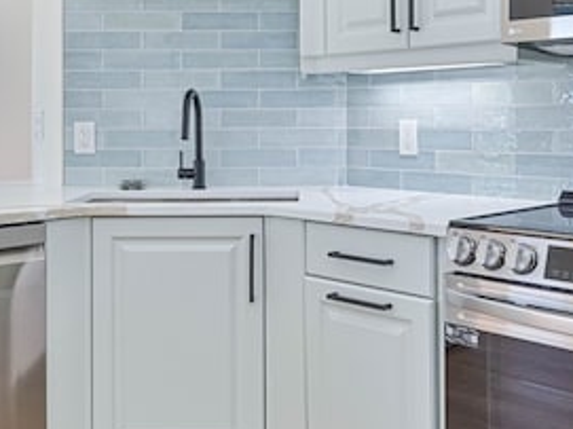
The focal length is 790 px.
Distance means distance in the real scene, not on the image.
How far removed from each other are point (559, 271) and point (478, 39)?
78cm

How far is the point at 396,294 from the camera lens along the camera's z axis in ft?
6.88

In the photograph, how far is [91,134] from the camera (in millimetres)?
2939

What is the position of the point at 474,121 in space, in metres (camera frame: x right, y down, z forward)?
(0.61, -0.30, 2.55)

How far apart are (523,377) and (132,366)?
120cm

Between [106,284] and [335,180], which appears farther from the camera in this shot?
[335,180]

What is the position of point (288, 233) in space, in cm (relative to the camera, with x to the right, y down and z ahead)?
(1, 5, 236)

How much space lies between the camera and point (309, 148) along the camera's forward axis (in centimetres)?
294

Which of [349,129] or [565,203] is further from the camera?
[349,129]

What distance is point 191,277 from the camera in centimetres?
243

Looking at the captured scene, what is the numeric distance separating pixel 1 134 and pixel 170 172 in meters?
5.66

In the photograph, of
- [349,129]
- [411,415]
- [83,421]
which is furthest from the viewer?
[349,129]

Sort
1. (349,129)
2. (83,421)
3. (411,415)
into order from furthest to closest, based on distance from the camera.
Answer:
(349,129) → (83,421) → (411,415)

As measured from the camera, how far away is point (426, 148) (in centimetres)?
270

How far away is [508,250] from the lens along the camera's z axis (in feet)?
5.90

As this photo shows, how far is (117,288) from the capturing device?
2448mm

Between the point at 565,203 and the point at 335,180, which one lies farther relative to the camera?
the point at 335,180

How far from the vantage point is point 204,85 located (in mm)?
2916

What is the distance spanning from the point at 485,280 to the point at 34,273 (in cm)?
128

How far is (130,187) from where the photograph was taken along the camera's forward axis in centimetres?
291

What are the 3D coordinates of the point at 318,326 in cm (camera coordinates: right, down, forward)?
(9, 32, 232)

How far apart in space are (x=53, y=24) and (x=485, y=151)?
5.44 ft

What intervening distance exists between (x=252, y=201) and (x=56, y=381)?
793 millimetres
